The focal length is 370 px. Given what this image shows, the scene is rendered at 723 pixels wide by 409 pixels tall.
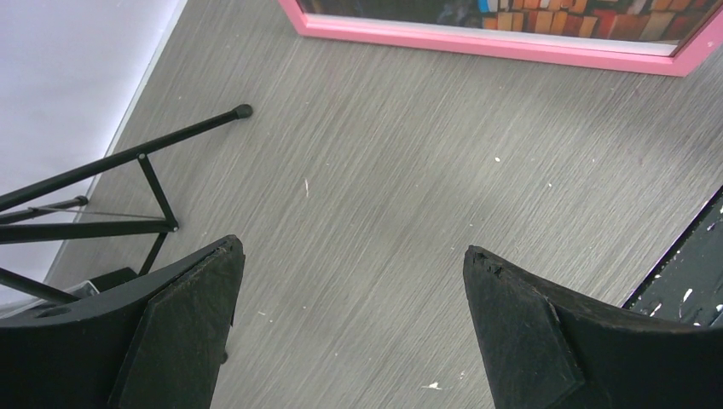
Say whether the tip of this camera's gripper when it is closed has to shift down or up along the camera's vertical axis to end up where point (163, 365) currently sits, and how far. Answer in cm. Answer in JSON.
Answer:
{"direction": "down", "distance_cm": 2.0}

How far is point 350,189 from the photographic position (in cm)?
47.4

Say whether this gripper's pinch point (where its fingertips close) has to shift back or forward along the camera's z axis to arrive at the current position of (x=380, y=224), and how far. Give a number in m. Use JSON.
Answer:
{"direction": "forward", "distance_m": 0.312}

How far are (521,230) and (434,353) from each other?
177mm

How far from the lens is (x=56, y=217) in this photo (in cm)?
59.7

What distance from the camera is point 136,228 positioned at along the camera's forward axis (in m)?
0.48

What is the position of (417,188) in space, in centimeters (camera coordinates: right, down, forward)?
(6.8, -2.0, 44.8)

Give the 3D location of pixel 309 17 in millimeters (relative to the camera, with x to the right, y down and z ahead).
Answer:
(-66, -240, 469)

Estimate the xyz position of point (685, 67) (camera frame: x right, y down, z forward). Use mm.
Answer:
(315, -133, 354)

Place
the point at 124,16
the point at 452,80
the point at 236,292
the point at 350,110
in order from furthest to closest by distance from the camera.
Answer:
the point at 124,16, the point at 350,110, the point at 452,80, the point at 236,292

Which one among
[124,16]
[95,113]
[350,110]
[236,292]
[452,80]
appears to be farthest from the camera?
[95,113]

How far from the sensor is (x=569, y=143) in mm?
398

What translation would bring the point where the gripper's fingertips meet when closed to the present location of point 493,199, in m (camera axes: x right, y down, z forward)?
(0.154, -0.024, 0.272)

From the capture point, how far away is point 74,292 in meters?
0.51

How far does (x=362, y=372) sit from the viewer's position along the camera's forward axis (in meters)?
0.47

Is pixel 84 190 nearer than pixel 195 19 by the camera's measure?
No

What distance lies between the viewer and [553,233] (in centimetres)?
40.2

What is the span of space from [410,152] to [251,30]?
293 mm

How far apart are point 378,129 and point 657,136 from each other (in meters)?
0.30

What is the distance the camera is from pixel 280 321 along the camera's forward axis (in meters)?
0.50

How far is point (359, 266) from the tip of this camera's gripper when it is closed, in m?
0.33

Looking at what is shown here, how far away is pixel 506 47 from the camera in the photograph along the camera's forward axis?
1.310ft

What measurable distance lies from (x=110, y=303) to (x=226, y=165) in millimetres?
477

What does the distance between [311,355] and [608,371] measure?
47.1cm

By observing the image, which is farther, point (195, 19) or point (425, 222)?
point (195, 19)

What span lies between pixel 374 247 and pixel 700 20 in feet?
1.23

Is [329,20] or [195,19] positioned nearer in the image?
[329,20]
